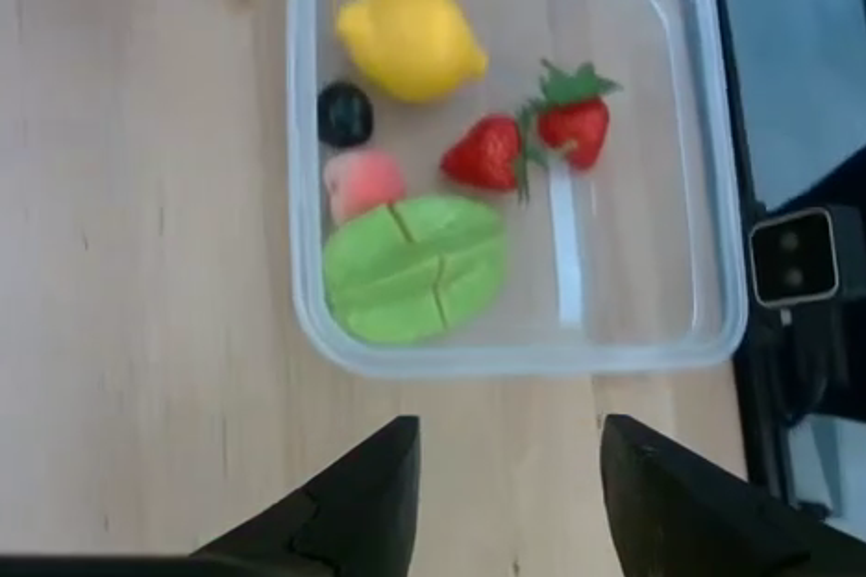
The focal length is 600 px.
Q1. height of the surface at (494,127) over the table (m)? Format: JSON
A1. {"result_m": 0.016}

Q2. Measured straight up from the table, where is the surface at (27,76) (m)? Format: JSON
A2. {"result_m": 0.000}

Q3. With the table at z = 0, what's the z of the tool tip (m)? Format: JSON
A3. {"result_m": 0.135}

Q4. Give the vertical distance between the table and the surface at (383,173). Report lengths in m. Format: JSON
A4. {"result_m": 0.028}

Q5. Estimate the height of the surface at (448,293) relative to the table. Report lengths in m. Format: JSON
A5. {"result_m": 0.039}

